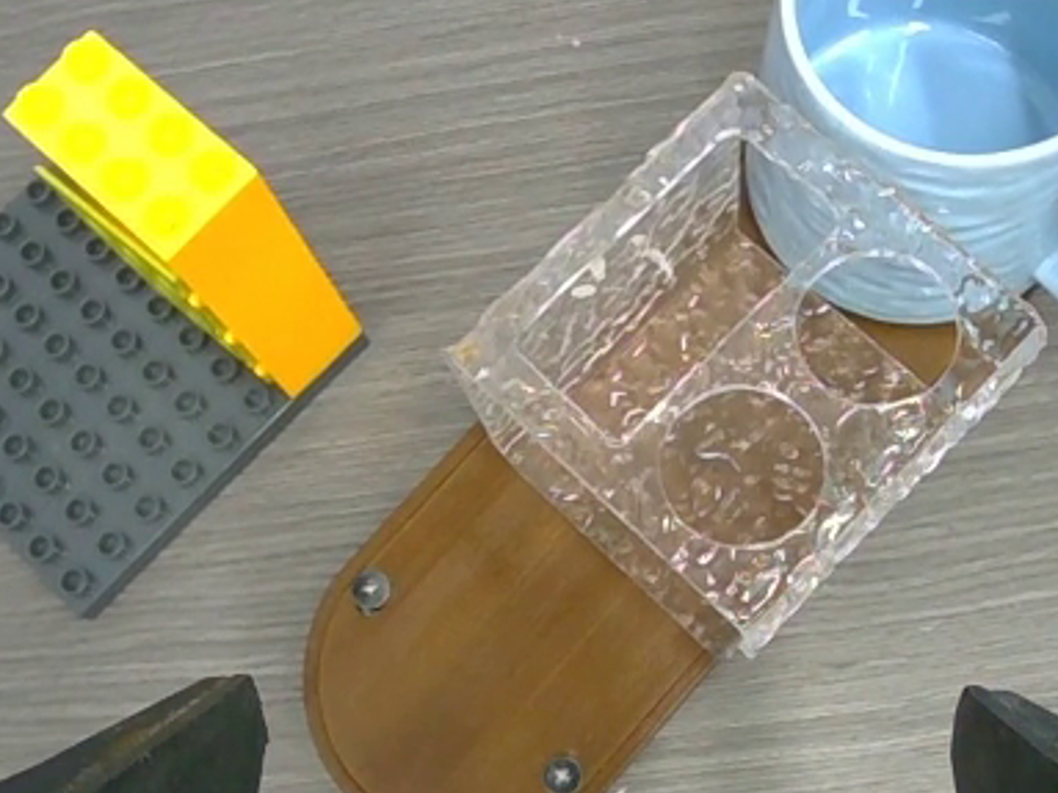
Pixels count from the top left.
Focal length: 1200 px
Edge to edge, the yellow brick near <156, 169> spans 32 millimetres.
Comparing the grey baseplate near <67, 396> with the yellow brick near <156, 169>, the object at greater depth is the grey baseplate.
